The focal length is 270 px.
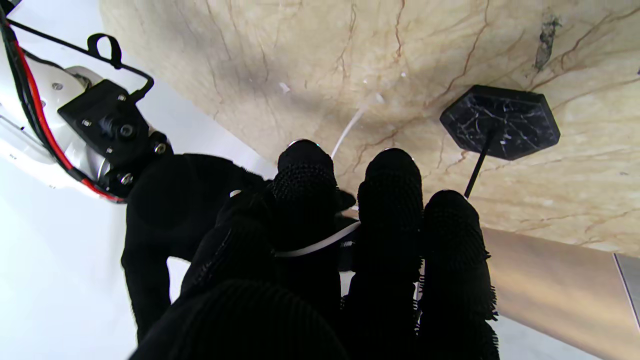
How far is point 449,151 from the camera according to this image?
1.137 feet

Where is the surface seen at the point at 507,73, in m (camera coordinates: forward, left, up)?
(0.217, -0.156, 0.093)

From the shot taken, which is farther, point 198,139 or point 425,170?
point 198,139

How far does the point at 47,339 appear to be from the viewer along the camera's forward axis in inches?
47.32

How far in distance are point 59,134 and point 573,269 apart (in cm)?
62.5

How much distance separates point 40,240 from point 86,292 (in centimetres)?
32.0

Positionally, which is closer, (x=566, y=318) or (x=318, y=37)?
(x=318, y=37)

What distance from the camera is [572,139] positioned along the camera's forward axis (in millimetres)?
238

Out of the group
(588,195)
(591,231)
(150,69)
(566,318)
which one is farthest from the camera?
(150,69)

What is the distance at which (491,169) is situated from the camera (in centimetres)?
33.5

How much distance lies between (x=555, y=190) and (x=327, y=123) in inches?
12.21

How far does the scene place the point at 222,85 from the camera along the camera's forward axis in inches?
21.11

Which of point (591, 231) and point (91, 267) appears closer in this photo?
point (591, 231)

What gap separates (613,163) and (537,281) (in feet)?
0.865

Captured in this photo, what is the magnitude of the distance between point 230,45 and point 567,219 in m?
0.506

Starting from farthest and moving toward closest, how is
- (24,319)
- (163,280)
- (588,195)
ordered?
(24,319), (588,195), (163,280)

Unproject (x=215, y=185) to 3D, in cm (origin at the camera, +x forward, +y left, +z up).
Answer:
(21.5, 7.6, 0.3)

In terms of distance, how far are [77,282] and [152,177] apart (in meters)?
1.519

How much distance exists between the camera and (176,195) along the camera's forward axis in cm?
20.0

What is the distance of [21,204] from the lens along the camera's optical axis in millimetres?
1115

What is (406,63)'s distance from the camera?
260 mm

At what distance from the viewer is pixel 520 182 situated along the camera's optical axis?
328 mm

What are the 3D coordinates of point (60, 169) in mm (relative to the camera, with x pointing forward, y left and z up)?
(221, 206, 16)
